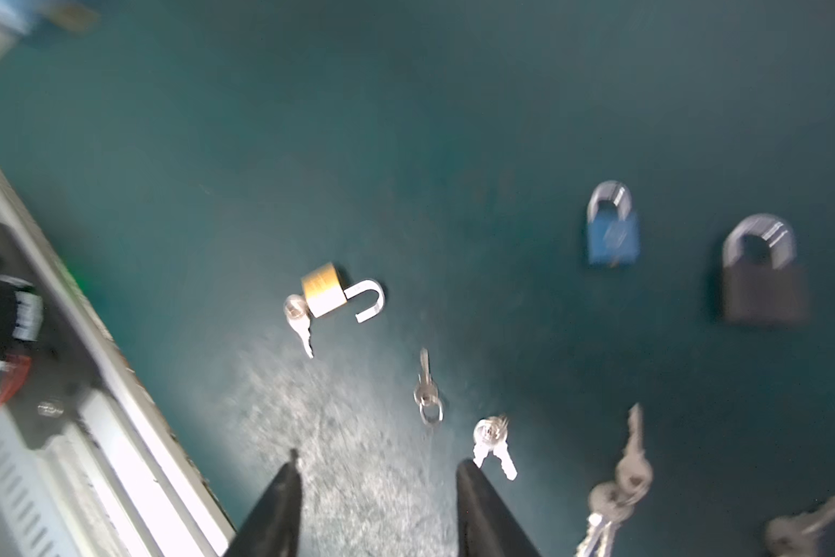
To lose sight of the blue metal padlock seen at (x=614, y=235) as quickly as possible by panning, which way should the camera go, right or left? Left
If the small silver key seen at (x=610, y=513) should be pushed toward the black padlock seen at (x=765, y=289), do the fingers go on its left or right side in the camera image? Left
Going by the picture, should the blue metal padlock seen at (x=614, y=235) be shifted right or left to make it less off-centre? Left
